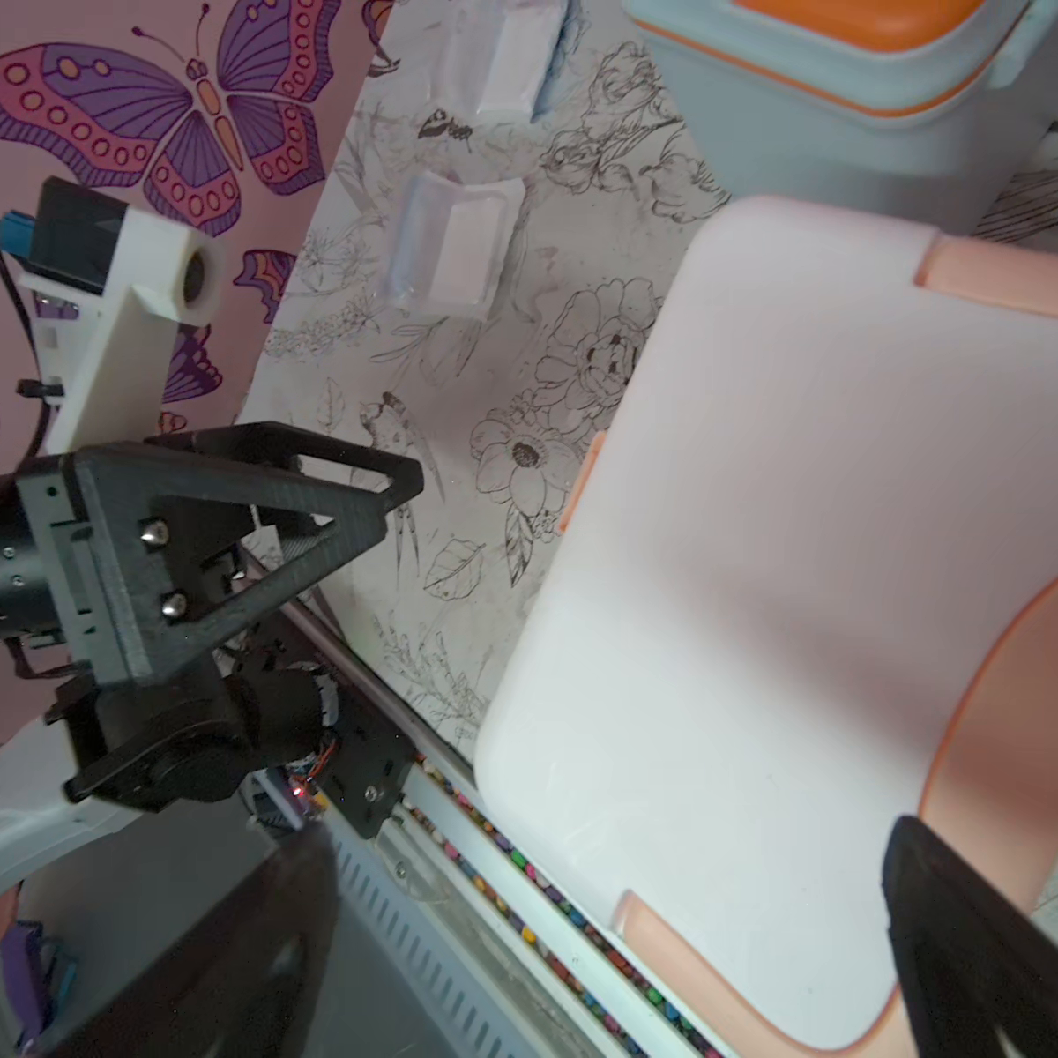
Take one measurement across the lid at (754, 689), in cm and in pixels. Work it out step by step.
Real span ≈ 17.7 cm
Opposite edges: (644, 903), (958, 298)
Span in pixels = √((958 - 644)² + (903 - 298)²) = 682 px
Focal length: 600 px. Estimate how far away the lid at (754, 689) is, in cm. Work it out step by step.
Depth = focal length × real span / span in pixels = 600 × 17.7 / 682 = 15.6 cm
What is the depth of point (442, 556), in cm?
42.7
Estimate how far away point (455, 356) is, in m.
0.45
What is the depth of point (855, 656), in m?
0.15
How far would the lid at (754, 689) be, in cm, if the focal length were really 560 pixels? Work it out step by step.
Depth = focal length × real span / span in pixels = 560 × 17.7 / 682 = 14.5 cm
